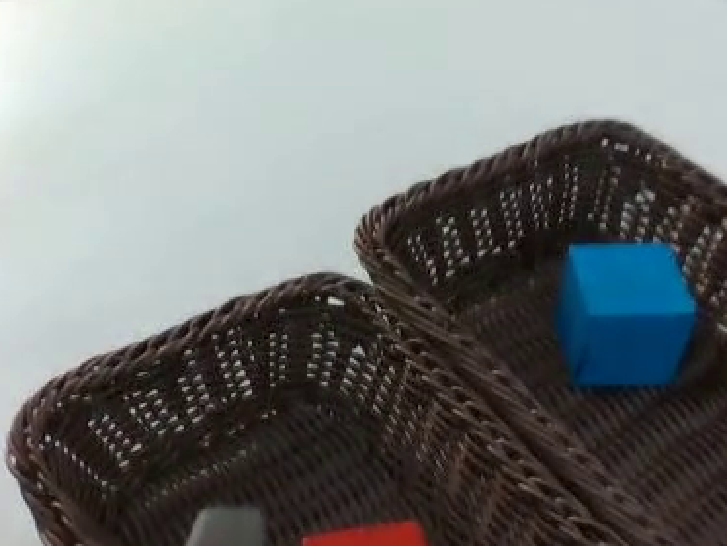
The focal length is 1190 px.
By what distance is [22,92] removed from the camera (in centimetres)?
78.0

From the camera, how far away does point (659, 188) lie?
0.653 m

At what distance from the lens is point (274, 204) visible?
2.333 feet

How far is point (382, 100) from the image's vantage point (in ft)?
2.603

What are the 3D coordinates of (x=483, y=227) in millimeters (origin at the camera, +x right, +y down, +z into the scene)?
(64, -24, 644)

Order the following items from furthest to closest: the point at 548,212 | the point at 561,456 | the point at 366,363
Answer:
the point at 548,212, the point at 366,363, the point at 561,456

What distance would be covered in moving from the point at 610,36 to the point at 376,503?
0.447 metres

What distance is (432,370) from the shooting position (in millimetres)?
543

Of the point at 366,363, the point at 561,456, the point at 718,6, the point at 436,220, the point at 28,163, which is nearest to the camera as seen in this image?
the point at 561,456

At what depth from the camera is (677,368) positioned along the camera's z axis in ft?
2.015

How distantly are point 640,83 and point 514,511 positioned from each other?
405 millimetres

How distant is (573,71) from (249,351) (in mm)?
369

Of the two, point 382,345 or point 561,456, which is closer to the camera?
point 561,456

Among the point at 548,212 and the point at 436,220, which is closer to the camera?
the point at 436,220

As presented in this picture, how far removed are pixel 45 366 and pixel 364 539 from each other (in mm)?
218

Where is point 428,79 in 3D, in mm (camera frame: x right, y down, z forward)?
(44, -131, 813)

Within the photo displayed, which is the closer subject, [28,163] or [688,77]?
[28,163]

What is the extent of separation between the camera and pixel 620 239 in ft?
2.212

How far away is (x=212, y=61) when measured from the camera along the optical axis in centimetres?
81.6

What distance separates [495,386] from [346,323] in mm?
86

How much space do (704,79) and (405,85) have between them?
20.0cm

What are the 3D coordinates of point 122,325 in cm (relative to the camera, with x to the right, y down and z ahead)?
(-13.0, 2.9, 63.2)

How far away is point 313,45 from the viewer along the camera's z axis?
0.838 m
